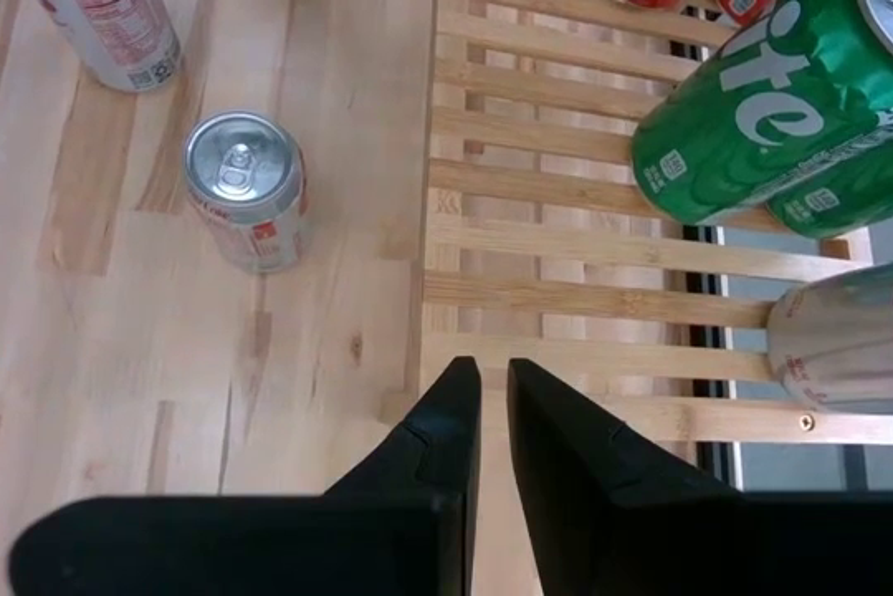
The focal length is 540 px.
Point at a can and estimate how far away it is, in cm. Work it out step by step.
Position in the image: (245, 171)
Opposite edges: (193, 201), (305, 182)
Apparent size = sqrt((305 - 193)**2 + (201 - 182)**2) = 114 px
Real size ~ 5.7 cm
Depth = focal length * real size / apparent size = 540 * 5.7 / 114 = 27.0 cm
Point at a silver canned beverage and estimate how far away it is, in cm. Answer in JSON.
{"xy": [119, 33], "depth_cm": 32.7}
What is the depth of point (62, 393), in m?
0.34
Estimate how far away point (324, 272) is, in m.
0.39
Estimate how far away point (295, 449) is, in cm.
36.5
